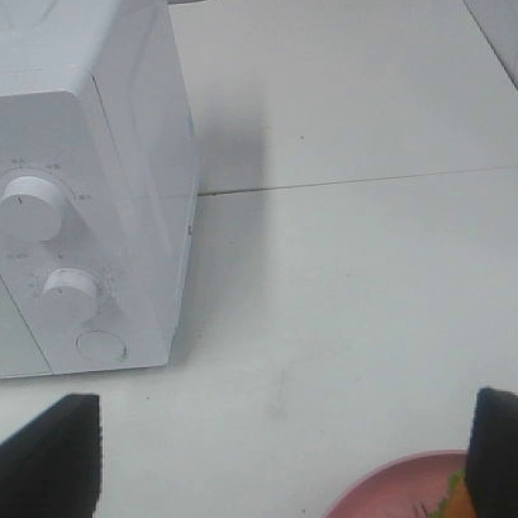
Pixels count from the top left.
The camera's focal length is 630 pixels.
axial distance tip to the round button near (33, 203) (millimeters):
260
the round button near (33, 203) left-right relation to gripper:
left
